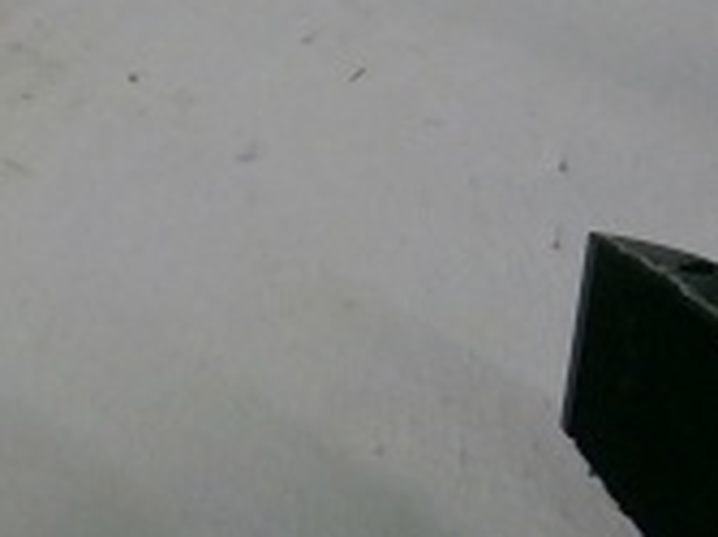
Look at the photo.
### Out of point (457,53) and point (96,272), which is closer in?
Going with point (96,272).

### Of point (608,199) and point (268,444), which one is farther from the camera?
point (608,199)

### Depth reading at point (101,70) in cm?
It's 18.2 cm away.

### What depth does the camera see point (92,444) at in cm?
12.7 cm, roughly.

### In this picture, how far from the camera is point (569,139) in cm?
Somewhere near 18.3 cm.

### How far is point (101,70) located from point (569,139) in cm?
~9.0 cm

